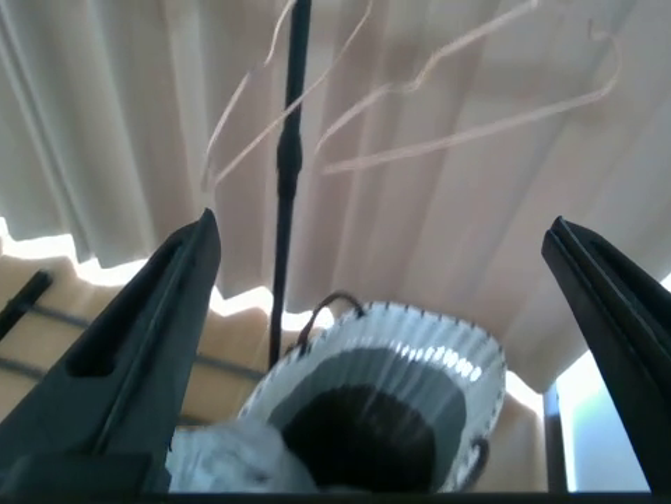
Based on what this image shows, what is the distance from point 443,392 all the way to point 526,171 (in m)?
0.485

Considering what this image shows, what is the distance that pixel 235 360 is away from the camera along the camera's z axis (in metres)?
1.170

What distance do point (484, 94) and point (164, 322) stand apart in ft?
2.444

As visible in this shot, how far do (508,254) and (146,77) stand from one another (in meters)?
0.836

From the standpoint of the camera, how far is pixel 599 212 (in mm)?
905

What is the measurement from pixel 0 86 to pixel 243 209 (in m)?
0.522

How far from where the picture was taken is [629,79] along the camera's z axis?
714 millimetres

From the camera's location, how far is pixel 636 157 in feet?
2.642

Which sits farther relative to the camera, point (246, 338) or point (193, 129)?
point (246, 338)

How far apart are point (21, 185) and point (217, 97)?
0.588m

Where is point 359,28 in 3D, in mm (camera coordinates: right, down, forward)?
(39, -351, 715)

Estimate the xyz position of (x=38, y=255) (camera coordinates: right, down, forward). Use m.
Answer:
(-0.816, 0.010, 1.272)

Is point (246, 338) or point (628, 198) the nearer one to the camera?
point (628, 198)

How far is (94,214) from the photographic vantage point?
1136 millimetres

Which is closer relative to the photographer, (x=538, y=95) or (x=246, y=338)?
(x=538, y=95)

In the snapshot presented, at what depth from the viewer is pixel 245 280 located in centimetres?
125.0

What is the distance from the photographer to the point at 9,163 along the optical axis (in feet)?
3.433

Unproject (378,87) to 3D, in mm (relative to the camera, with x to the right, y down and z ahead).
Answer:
(75, -286, 791)

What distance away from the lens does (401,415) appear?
1.059m

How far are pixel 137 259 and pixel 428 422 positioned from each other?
0.873 meters

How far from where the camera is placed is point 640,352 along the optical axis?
147 millimetres
